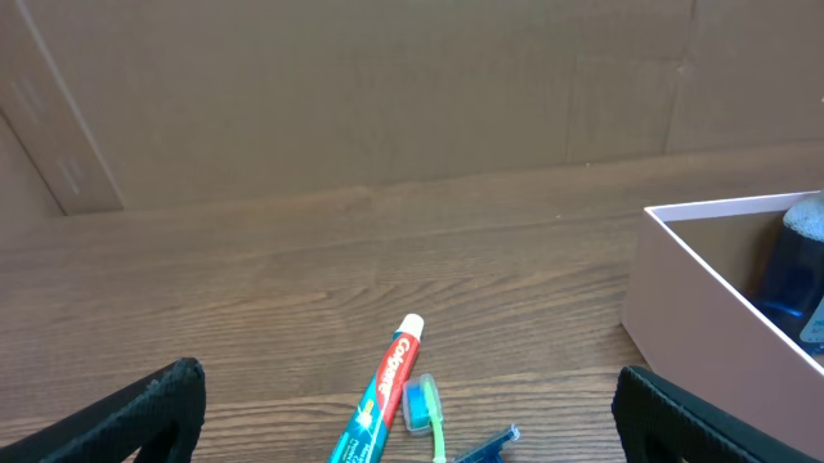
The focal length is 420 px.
Operator: left or right of the jaws: the blue bottle located at (x=792, y=275)
Tell me briefly.
Robot: Right, as far as I can tell.
Operator: Along the approach vector, what's the offset from the TCP to the blue bottle located at (x=792, y=275)? Roughly is fine. Tell me briefly.
Robot: About 6 inches, forward only.
